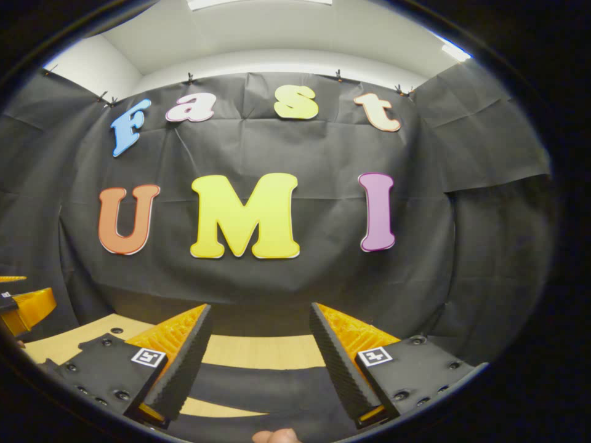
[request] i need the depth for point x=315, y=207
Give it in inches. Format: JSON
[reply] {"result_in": 28.7}
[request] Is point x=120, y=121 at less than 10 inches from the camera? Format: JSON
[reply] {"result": false}
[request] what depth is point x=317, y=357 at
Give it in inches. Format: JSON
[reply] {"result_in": 20.5}
